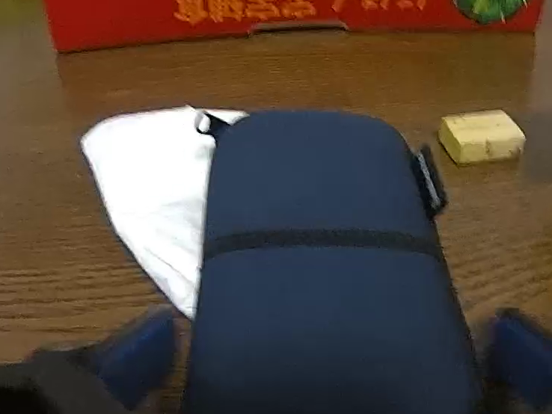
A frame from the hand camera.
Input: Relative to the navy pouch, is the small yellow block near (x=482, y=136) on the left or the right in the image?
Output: right
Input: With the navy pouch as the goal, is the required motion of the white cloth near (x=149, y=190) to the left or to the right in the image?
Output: right
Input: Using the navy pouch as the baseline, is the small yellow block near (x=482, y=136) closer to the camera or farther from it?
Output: farther
